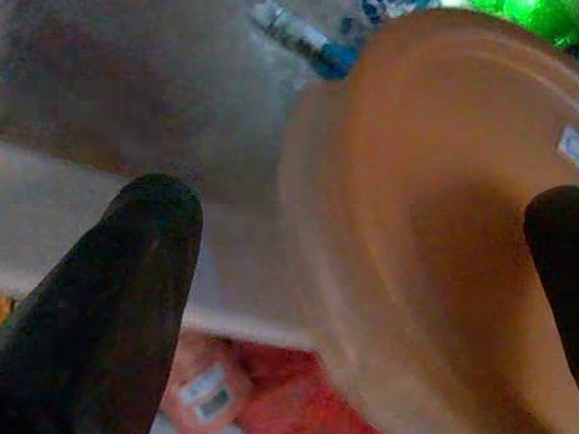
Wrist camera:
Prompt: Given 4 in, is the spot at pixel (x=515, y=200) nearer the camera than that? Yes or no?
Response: no

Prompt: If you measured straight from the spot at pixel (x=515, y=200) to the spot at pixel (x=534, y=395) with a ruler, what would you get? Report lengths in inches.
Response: around 1.9 in

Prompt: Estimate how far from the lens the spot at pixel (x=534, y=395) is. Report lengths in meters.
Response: around 0.093 m

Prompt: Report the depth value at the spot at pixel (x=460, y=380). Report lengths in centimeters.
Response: around 8.8 cm

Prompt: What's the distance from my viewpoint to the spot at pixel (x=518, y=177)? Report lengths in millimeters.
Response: around 131 mm

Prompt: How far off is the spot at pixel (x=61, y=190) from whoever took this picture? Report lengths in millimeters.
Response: around 134 mm

